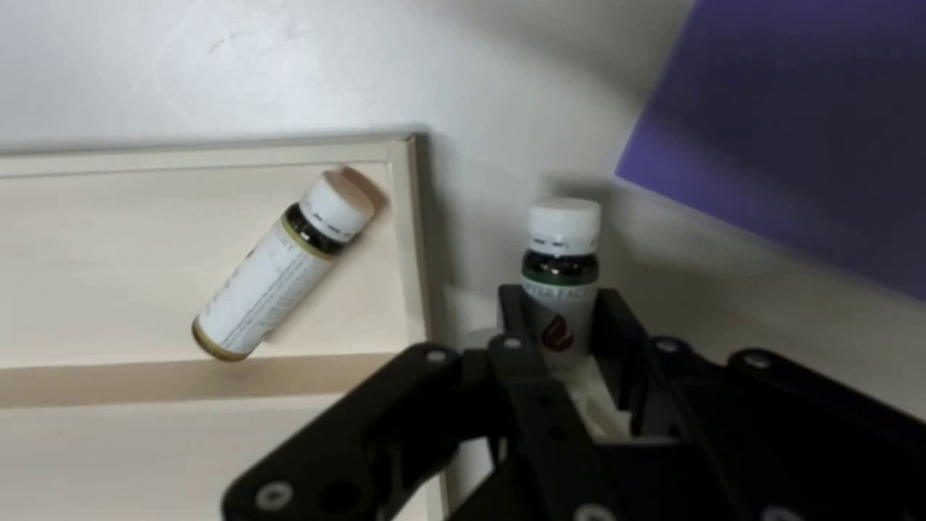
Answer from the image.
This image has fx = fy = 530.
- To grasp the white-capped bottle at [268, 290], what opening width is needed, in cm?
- My estimate is 2.4 centimetres.
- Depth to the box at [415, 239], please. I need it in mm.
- Approximately 175 millimetres.
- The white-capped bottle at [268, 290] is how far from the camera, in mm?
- Estimated at 179 millimetres.
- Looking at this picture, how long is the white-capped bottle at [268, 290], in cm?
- Around 8.3 centimetres long.
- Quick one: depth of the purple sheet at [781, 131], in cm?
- I'd say 18.2 centimetres.
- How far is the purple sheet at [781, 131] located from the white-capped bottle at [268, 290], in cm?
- Looks like 18.3 centimetres.
